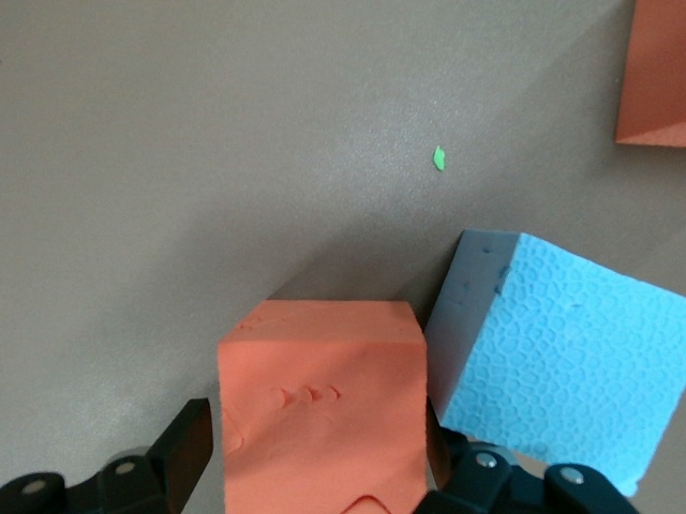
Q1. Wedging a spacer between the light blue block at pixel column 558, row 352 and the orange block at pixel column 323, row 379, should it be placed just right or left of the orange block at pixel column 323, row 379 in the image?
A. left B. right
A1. B

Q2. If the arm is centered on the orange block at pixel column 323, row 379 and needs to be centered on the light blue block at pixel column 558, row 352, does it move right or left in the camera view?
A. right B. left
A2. A

